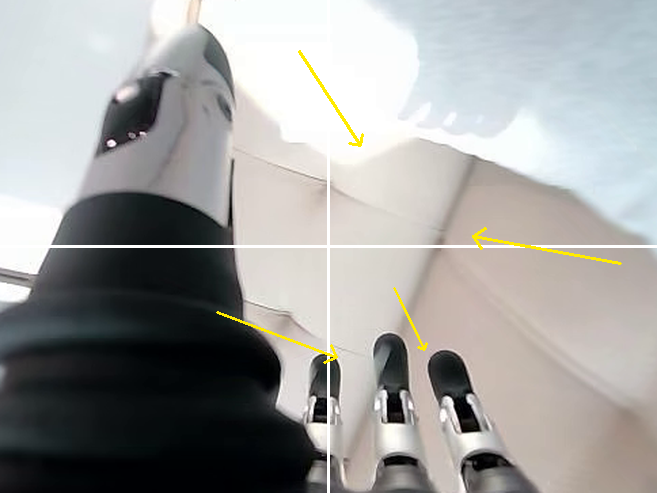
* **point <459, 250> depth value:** 49.3 cm.
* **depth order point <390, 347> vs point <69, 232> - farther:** Point <390, 347>.
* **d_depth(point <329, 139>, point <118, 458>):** 46.0 cm.
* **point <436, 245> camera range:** 50.4 cm.
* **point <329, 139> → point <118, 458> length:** 48.8 cm.
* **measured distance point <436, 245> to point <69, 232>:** 46.7 cm.
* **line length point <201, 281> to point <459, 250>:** 45.7 cm.
